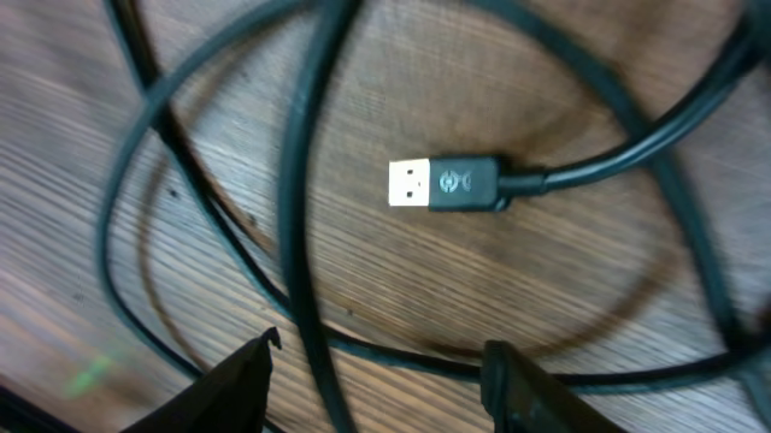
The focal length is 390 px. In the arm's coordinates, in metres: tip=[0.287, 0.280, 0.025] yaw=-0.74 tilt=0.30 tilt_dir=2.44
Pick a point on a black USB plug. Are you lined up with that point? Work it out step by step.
Black USB plug: at (448, 184)
Where the gripper would land: (415, 278)
Gap right in the image: about 0.009 m
Gap up in the image: about 0.036 m
Image right, in the arm's axes = (cos(yaw), sin(yaw)) = (cos(-0.74), sin(-0.74)) = (0.738, -0.674)
Image up, in the arm's axes = (-sin(yaw), cos(yaw)) = (0.674, 0.738)
Move = gap right * image right + gap up * image up = 0.009 * (0.738, -0.674) + 0.036 * (0.674, 0.738) = (0.031, 0.021) m
New position = tip + move = (0.287, 0.280) + (0.031, 0.021) = (0.318, 0.301) m
Distance to move = sqrt(0.031^2 + 0.021^2) = 0.037 m
Lined up (within 0.02 m)? 0.037 >= 0.02, so no
